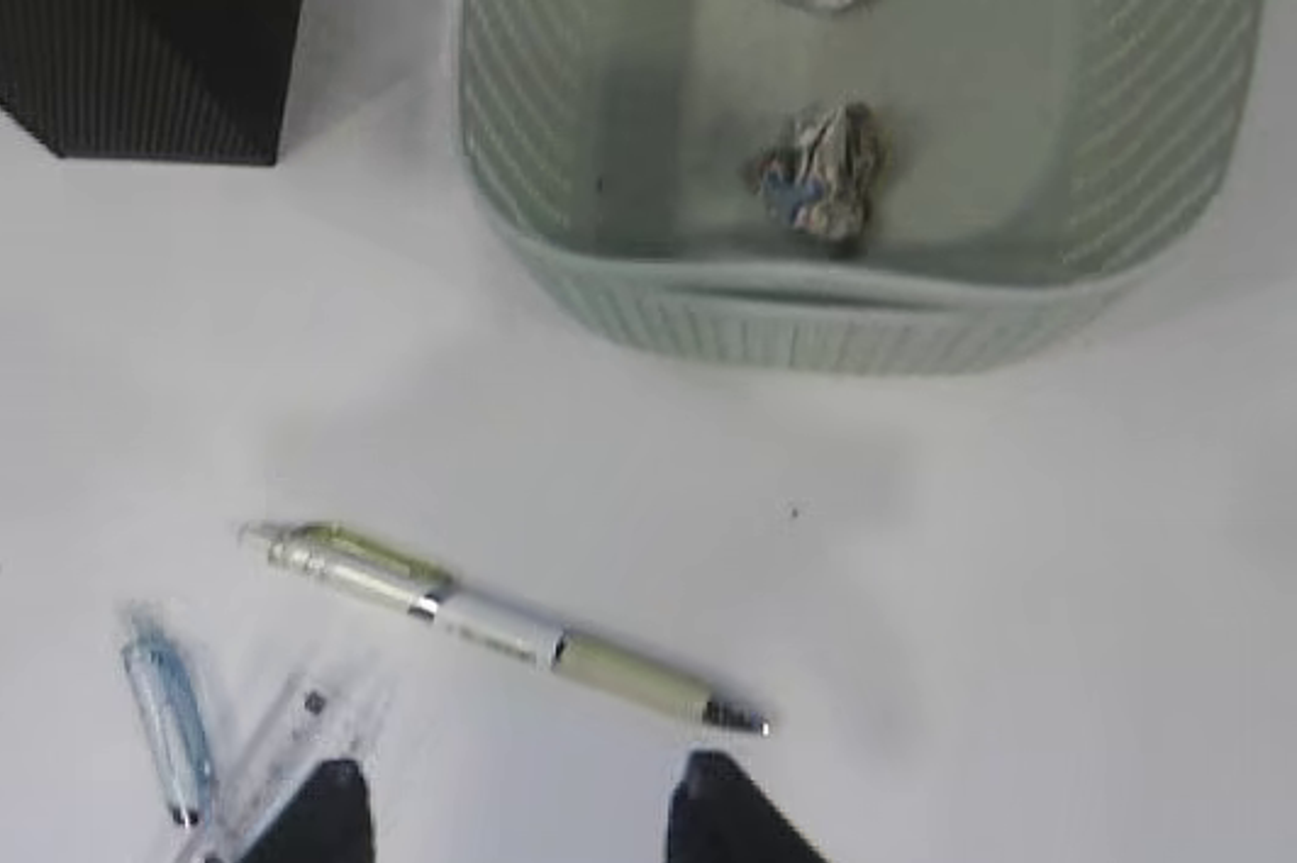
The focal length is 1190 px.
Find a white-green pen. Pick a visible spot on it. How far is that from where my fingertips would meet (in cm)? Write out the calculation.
Where the fingertips would meet: pixel (508, 788), depth ≈ 12.1 cm
White-green pen: pixel (505, 630), depth ≈ 30.4 cm
Forward = object depth - fingertip depth = 30.4 - 12.1 = 18.3 cm
Right of the fingertips ≈ -0.2 cm
Down from the fingertips ≈ -0.2 cm
Total distance = √(forward² + right² + down²) = √(18.3² + (-0.2)² + (-0.2)²) = 18.3 cm
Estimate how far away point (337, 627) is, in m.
0.321
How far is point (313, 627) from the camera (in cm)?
32.2
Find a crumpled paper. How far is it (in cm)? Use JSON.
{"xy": [822, 171], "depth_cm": 30.8}
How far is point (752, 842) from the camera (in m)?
0.097
